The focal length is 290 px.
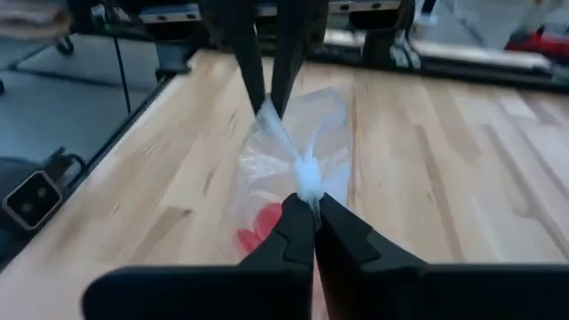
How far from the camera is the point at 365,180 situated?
356 mm

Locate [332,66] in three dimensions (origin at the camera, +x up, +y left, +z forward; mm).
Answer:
(187, -96, 580)

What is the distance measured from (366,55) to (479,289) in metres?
0.595

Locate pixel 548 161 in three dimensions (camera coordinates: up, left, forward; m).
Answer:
(-0.003, -0.374, 0.404)

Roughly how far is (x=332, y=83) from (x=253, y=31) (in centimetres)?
38.3

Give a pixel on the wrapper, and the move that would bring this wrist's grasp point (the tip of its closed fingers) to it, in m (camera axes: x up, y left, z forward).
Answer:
(308, 181), offset (0.011, 0.002, -0.007)

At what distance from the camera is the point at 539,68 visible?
58.9cm

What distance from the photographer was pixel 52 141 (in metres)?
1.505

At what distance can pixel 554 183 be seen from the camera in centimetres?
37.2

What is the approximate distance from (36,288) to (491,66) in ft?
2.582

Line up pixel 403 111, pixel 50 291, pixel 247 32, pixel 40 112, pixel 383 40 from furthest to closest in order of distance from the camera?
pixel 40 112 > pixel 383 40 > pixel 403 111 > pixel 50 291 > pixel 247 32

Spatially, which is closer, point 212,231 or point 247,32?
point 247,32

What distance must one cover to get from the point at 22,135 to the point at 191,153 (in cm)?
172.7

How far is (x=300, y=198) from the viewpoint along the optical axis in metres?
0.096

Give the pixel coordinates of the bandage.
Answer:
(260, 230)

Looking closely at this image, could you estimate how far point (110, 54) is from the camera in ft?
7.290

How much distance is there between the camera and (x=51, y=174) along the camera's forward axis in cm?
28.9

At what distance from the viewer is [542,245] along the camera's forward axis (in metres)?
0.303

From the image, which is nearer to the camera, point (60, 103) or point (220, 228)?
point (220, 228)
